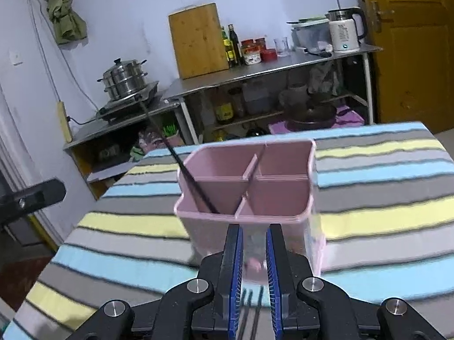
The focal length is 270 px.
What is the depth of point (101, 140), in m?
1.451
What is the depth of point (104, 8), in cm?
135.3
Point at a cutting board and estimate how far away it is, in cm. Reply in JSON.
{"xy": [196, 30], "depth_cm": 148.2}
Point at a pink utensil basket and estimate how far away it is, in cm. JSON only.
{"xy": [257, 184], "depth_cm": 27.7}
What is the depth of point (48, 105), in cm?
116.4
